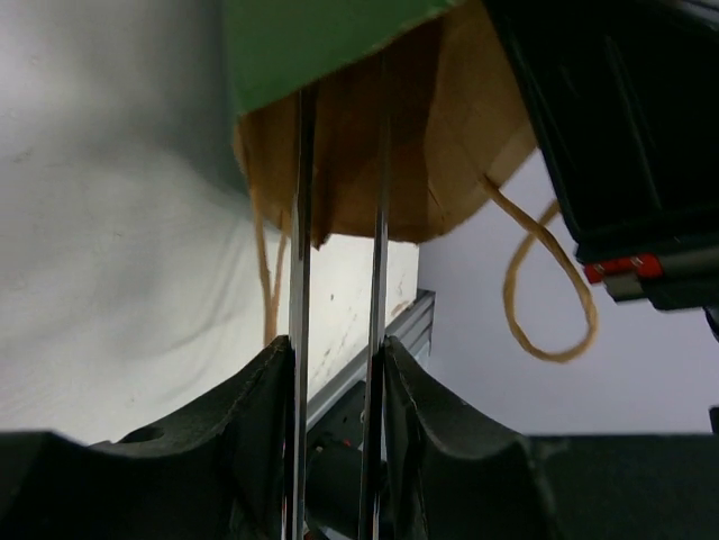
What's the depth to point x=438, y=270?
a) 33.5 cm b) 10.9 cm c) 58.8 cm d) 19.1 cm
c) 58.8 cm
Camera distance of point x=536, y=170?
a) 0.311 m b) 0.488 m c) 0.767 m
b) 0.488 m
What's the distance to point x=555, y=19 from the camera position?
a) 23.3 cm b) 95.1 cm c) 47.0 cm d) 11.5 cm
d) 11.5 cm
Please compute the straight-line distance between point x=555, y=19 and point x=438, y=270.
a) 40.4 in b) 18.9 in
b) 18.9 in
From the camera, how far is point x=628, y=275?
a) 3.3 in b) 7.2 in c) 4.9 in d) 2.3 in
c) 4.9 in
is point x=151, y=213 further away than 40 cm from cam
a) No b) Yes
a) No
